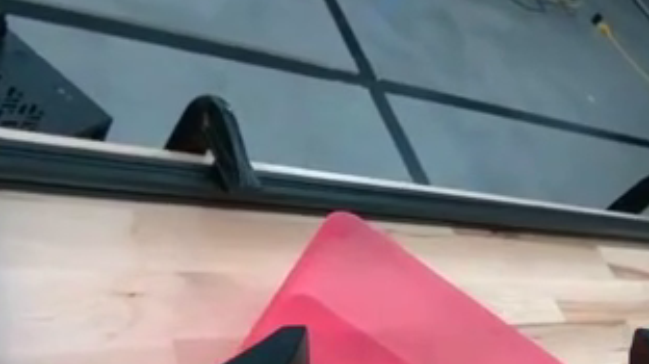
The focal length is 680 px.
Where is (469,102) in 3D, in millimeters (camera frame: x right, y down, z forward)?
(523, -282, 2409)

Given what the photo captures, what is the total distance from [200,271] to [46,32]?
4.582 ft

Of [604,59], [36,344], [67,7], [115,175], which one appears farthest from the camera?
[604,59]

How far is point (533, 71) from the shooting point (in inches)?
113.95

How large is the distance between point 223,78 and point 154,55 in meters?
0.174

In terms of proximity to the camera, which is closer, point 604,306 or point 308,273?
point 308,273

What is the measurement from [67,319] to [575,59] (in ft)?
10.888

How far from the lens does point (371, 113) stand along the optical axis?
2045 mm

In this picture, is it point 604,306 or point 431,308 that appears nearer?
point 431,308

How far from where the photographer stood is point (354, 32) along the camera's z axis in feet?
7.616

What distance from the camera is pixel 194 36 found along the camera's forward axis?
1.874 metres

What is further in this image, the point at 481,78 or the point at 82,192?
the point at 481,78

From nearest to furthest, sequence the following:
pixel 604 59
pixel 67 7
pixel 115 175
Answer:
pixel 115 175 < pixel 67 7 < pixel 604 59

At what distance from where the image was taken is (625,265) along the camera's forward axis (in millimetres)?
645

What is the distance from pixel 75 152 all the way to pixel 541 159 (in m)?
2.223

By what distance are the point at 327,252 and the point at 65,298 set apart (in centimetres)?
13.6

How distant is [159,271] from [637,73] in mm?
3812

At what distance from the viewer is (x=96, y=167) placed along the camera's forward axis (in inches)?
15.16

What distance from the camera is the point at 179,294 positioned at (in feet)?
1.216

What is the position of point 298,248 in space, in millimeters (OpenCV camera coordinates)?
(-15, 43, 433)

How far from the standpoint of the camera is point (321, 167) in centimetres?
175.5

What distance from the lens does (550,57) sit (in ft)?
10.215

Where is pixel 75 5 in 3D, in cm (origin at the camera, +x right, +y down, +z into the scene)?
(-58.4, -41.6, 172.5)
